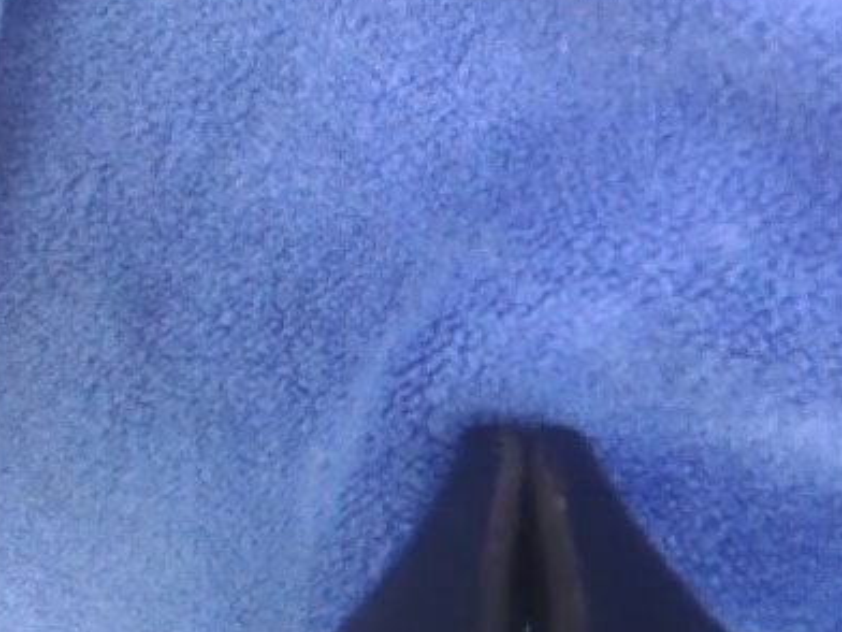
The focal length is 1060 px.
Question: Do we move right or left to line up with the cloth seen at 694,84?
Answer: Right!

